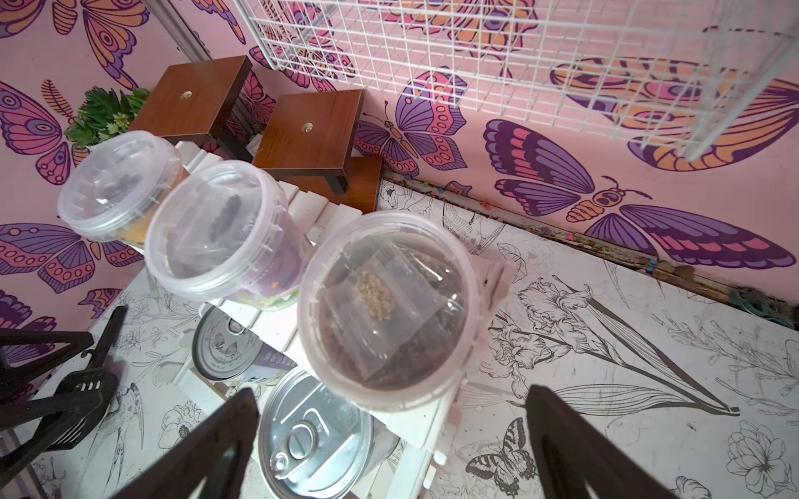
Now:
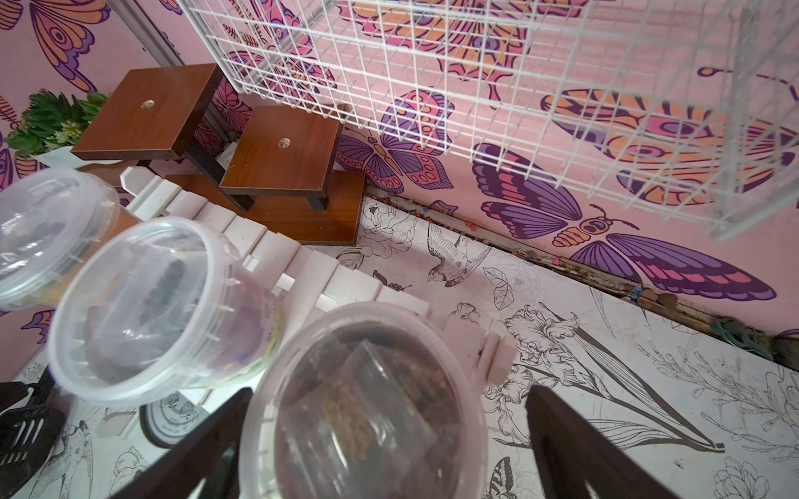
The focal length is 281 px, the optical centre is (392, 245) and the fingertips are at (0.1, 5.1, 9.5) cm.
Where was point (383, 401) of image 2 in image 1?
[403, 280]
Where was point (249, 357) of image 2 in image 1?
[289, 284]
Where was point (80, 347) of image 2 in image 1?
[165, 260]
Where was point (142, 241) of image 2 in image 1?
[206, 182]
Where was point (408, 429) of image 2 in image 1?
[424, 297]
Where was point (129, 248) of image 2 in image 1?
[196, 189]
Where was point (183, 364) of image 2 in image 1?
[243, 269]
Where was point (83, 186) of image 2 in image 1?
[156, 146]
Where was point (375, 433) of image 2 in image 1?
[397, 301]
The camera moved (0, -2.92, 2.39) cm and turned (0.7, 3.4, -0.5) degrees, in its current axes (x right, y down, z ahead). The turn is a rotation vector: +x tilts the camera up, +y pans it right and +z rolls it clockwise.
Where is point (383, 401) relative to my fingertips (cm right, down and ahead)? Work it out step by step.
Match in image 1: (403, 280)
Lens distortion: small
With the camera's turn undone = (403, 280) rotated by (-0.7, -3.4, 0.5) degrees = (386, 283)
Shift in y = 283 - 401 = -118 px
Pixels from centre = 283 - 245 = 38 px
Depth = (focal length * move down - pixels from centre * move ahead) / shift = (281 * (-2.92) - 38 * 2.39) / (-118) = (-820.52 - 90.82) / (-118) = -911.34 / (-118) = 7.7 cm
Right of the camera ≈ -0.3 cm
Down from the camera ≈ 4.0 cm
Offset = (right, down, depth) - fingertips = (-0.3, 4.0, 7.7) - (0.1, 5.1, 9.5) = (-0.4, -1.1, -1.8) cm
Between the fingers? maybe
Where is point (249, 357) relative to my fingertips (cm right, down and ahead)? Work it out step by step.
Match in image 1: (289, 284)
Lens distortion: small
With the camera's turn undone = (289, 284) rotated by (-0.7, -3.4, 0.5) degrees = (269, 287)
Shift in y = 287 - 357 = -70 px
Pixels from centre = 287 - 245 = 42 px
Depth = (focal length * move down - pixels from centre * move ahead) / shift = (281 * (-2.92) - 42 * 2.39) / (-70) = (-820.52 - 100.38) / (-70) = -920.9 / (-70) = 13.2 cm
Right of the camera ≈ -6.7 cm
Down from the camera ≈ 4.9 cm
Offset = (right, down, depth) - fingertips = (-6.7, 4.9, 13.2) - (0.1, 5.1, 9.5) = (-6.8, -0.2, 3.7) cm
Between the fingers? no
